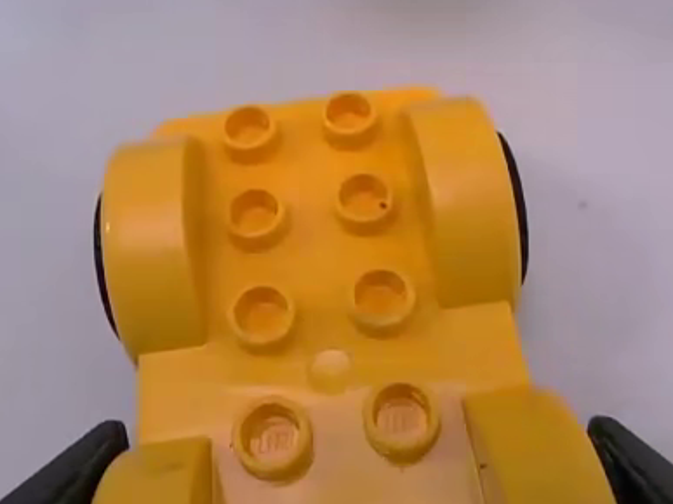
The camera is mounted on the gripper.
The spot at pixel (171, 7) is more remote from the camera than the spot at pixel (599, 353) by 48 millimeters.
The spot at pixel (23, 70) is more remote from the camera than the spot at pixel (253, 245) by 59 millimeters.
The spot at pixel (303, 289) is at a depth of 93 millimeters.
